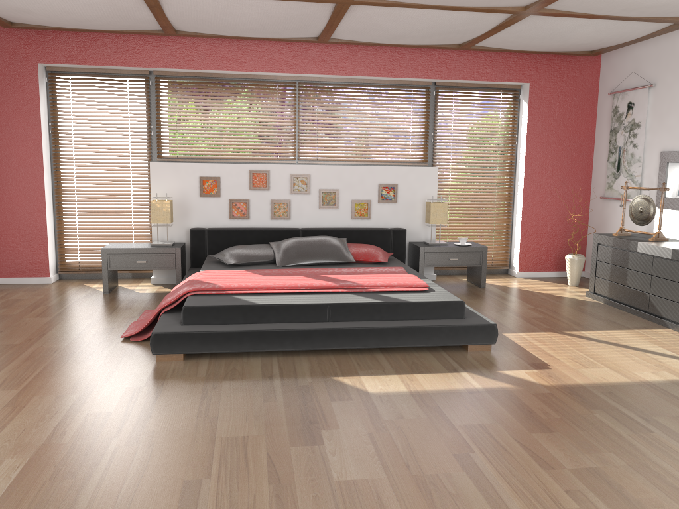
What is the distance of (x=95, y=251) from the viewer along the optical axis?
6016mm

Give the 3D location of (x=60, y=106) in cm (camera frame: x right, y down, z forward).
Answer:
(-274, -145, 577)

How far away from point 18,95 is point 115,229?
4.98ft

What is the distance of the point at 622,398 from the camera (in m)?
3.09

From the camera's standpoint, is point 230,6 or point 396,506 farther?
point 230,6

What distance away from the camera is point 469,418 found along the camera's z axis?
9.22 ft

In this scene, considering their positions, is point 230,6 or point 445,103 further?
point 445,103

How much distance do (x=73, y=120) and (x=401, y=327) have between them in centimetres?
411

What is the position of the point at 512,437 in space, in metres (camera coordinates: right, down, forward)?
(0.77, 0.82, 2.62)

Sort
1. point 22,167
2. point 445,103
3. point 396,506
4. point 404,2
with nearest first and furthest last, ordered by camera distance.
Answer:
point 396,506 < point 404,2 < point 22,167 < point 445,103

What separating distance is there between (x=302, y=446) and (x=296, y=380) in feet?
2.59

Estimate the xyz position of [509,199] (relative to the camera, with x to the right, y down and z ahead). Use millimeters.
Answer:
(1918, -624, 6630)

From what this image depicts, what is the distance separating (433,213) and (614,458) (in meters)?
3.67

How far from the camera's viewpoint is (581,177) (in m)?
6.49

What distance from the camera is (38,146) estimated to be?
18.4 ft

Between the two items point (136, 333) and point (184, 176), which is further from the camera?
point (184, 176)

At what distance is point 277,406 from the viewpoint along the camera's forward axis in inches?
115

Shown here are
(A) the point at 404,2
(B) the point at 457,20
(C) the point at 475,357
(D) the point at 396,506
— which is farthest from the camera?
(B) the point at 457,20

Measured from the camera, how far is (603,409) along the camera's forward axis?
2940mm

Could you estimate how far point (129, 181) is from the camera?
6015 millimetres

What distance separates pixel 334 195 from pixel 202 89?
1707 mm

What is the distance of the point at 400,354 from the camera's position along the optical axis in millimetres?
3756

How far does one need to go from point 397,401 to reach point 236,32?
363 cm
